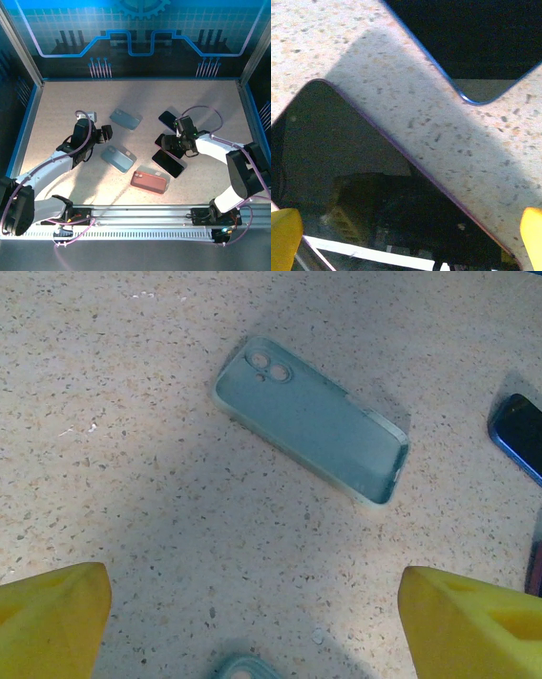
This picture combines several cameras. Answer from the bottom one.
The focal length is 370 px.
What is the depth value of the empty teal phone case at [310, 418]?
a. 21.0 in
b. 11.1 in
b. 11.1 in
How far away does the blue-edged phone at [525, 439] sit from the point where this was shot?
a. 1.8 in
b. 12.9 in
c. 3.5 in
d. 6.7 in
b. 12.9 in
Please, the length of the empty teal phone case at [310, 418]?
a. 3.1 in
b. 6.1 in
b. 6.1 in
